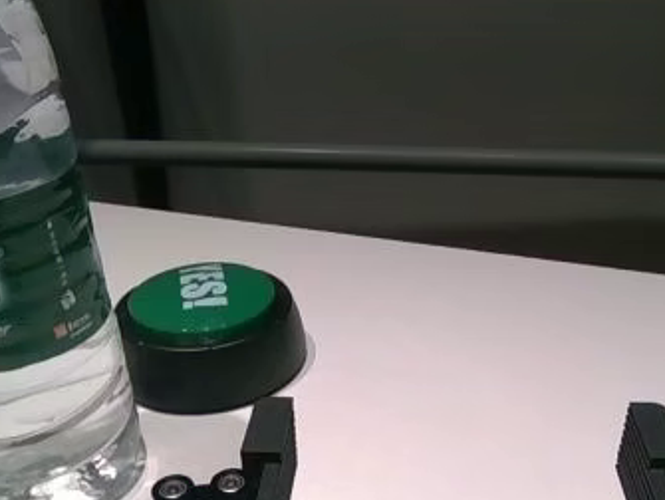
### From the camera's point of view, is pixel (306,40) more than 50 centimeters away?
Yep

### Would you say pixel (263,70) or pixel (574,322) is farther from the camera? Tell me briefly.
Of pixel (263,70) and pixel (574,322), the one with the larger depth is pixel (263,70).

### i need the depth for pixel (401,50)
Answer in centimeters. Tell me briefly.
The z-distance from the camera to pixel (401,50) is 89.6 centimeters.

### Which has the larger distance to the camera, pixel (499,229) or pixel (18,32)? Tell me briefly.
Comparing pixel (499,229) with pixel (18,32), the object at greater depth is pixel (499,229).

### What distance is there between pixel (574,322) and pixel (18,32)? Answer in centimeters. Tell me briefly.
The actual distance between pixel (574,322) and pixel (18,32) is close to 28.1 centimeters.

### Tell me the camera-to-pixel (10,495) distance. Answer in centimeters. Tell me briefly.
Pixel (10,495) has a depth from the camera of 26.7 centimeters.

